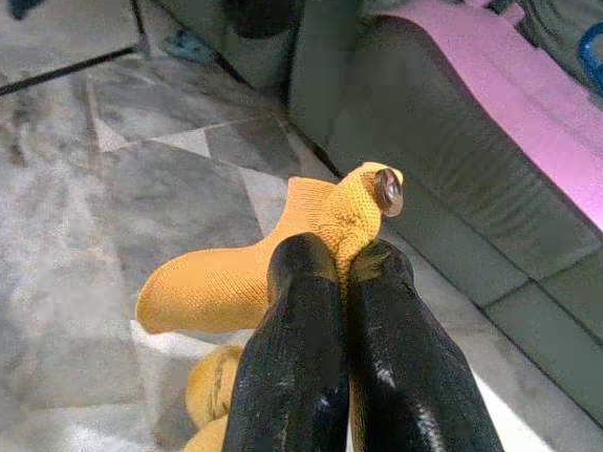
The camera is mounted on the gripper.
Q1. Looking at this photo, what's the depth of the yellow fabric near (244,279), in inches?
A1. About 4.8 inches.

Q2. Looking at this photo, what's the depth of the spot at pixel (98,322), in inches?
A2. About 29.6 inches.

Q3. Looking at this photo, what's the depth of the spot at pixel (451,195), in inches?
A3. About 32.3 inches.

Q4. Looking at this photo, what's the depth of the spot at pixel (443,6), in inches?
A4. About 32.5 inches.

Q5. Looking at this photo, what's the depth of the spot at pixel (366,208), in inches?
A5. About 3.6 inches.

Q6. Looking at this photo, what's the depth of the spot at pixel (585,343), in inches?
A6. About 31.0 inches.

